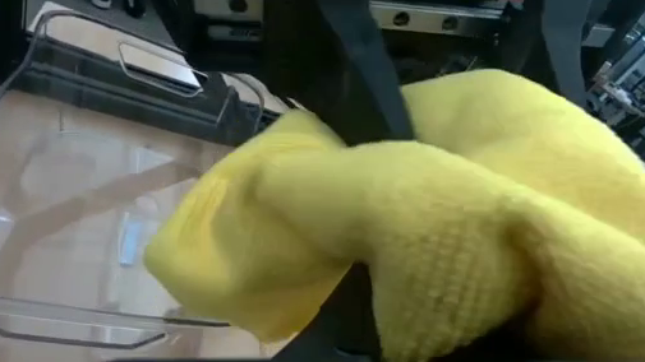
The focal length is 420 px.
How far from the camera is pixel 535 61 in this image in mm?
124

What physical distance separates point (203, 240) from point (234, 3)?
8.3 cm

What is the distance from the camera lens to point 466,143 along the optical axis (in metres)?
0.086

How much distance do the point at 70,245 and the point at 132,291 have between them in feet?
0.179

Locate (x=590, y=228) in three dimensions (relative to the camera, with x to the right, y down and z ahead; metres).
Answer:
(0.040, 0.007, 0.059)

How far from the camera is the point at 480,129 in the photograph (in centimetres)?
8.5

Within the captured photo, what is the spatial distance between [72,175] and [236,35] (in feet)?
0.861

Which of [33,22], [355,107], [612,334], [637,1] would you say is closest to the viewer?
[612,334]

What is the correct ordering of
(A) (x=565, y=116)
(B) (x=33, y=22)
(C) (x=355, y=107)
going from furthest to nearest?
(B) (x=33, y=22)
(C) (x=355, y=107)
(A) (x=565, y=116)

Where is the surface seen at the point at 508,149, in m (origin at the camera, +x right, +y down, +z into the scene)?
(0.035, -0.006, 0.076)

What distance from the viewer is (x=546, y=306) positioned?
5.9 centimetres

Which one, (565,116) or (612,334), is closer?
(612,334)

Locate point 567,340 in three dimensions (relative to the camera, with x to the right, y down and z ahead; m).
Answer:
(0.037, 0.024, 0.059)

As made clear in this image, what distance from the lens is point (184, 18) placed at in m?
0.149

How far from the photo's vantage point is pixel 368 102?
0.103 meters

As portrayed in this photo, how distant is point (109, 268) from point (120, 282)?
0.046 ft

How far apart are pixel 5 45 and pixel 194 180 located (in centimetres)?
18.5

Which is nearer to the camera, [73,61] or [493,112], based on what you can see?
[493,112]

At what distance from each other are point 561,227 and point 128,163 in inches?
15.17

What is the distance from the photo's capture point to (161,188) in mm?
379

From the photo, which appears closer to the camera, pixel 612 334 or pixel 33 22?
pixel 612 334

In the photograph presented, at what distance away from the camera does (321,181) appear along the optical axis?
3.07 inches

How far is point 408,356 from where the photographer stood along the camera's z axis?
0.062 m
